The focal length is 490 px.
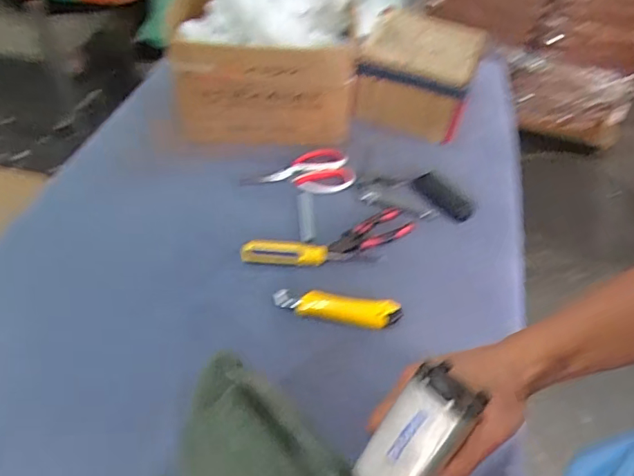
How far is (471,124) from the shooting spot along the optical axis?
1.001m

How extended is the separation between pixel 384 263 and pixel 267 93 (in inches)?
13.10

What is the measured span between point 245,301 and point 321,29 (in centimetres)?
46.6

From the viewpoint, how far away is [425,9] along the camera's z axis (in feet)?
5.376

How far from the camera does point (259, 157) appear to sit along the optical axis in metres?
0.857

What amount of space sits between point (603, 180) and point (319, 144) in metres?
1.589

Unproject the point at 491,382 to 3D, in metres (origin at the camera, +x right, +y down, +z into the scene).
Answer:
(0.121, 0.100, 0.339)

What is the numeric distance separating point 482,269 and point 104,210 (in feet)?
1.886

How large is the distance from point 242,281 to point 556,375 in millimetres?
445

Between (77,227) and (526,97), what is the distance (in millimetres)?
1704

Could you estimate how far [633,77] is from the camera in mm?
1788

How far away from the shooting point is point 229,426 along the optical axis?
39.9 centimetres

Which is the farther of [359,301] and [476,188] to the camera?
[476,188]

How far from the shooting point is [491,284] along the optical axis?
760 millimetres

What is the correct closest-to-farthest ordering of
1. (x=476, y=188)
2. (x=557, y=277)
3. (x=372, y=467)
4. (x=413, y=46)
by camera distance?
(x=372, y=467), (x=413, y=46), (x=476, y=188), (x=557, y=277)

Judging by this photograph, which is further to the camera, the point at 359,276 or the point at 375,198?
the point at 375,198

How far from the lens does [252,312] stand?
2.191ft

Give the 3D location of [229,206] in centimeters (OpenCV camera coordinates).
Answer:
(-14.0, -5.0, 77.8)

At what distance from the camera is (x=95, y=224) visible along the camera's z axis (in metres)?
0.693

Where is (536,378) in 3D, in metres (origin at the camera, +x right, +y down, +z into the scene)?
(0.157, 0.100, 0.348)

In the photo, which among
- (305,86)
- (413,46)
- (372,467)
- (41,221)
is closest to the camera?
(372,467)

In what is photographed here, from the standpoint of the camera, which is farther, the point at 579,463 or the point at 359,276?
the point at 359,276

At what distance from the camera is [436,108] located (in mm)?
847
